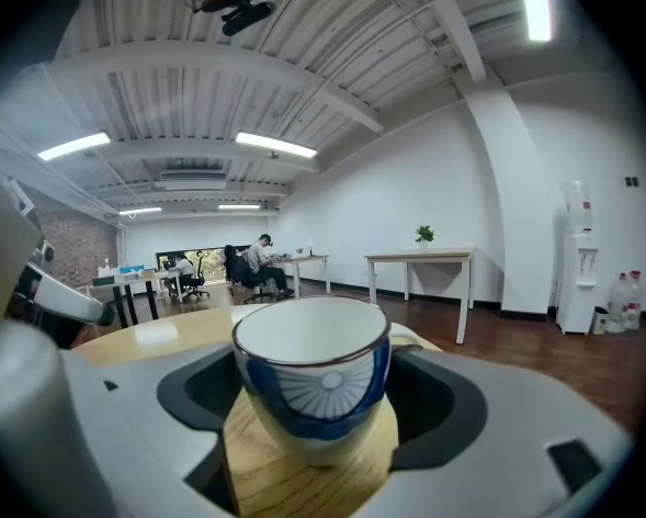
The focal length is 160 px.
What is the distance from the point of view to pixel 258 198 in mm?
5048

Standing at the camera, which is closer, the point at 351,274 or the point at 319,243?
the point at 351,274

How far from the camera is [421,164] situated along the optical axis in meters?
1.883

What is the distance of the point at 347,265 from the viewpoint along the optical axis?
10.684ft

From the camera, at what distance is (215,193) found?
4.185 meters

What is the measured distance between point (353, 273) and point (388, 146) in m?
2.251

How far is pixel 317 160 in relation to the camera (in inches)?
133.90

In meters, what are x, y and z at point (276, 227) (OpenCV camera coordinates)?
(-1.588, -1.091, 5.580)

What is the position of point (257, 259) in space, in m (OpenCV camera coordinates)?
(-1.089, 0.005, 2.632)

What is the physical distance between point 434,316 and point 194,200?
20.090 feet

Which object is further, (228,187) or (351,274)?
(228,187)

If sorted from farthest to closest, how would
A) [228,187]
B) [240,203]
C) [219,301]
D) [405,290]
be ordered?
[240,203], [228,187], [219,301], [405,290]

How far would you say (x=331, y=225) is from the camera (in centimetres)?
345.5

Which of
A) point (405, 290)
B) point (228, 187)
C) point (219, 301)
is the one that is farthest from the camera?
point (228, 187)

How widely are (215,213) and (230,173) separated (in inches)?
62.56

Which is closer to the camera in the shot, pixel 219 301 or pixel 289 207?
pixel 219 301

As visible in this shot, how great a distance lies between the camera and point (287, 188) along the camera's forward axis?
4.674 m

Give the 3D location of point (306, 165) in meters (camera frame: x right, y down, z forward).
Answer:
(-0.331, -1.986, 3.253)

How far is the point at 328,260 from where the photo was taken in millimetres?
3686

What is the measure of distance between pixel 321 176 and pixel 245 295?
10.262ft

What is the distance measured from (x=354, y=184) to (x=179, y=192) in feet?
14.080

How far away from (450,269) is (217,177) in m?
4.368

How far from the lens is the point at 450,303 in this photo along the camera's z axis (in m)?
1.861
